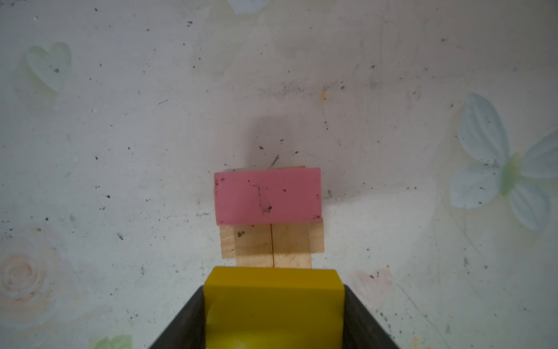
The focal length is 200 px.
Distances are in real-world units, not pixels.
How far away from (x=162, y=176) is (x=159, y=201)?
0.061ft

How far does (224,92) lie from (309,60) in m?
0.07

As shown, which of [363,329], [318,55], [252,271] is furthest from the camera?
[318,55]

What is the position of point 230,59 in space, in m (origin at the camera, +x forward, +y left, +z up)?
(0.148, 0.033, 0.089)

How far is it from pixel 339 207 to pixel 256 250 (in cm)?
7.3

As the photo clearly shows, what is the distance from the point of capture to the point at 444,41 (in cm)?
14.9

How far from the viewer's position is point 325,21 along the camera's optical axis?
0.483 ft

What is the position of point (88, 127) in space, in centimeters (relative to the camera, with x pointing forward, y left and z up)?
(15.0, 14.2, 4.1)

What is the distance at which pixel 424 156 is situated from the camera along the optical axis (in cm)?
15.4

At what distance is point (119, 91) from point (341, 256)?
0.689ft

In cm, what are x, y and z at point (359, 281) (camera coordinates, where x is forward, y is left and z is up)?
(15.9, -7.0, -7.4)

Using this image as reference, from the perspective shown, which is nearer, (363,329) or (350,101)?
(363,329)

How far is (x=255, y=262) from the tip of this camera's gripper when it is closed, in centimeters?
3.6

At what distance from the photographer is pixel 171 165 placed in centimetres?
15.2

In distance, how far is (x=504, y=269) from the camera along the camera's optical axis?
16.0 centimetres

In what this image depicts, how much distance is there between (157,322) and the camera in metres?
0.16

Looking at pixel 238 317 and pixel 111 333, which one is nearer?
pixel 238 317

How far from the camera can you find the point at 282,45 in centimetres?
14.8

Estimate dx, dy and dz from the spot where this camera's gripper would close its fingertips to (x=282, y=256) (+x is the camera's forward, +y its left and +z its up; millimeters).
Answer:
(34, -7, 7)

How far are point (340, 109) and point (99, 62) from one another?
0.19 meters

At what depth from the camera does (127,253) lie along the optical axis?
15.5 cm

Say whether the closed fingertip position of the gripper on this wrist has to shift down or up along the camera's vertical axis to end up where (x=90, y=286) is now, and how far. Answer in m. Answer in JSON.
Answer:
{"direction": "down", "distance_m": 0.026}

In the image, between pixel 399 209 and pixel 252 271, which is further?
pixel 399 209

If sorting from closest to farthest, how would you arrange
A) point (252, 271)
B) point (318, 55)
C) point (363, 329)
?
point (363, 329)
point (252, 271)
point (318, 55)

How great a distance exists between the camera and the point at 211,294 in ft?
0.27

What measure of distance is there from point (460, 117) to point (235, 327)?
0.671 feet

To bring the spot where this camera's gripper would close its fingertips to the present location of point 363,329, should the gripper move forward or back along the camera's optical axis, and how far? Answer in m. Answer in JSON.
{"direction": "back", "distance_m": 0.027}
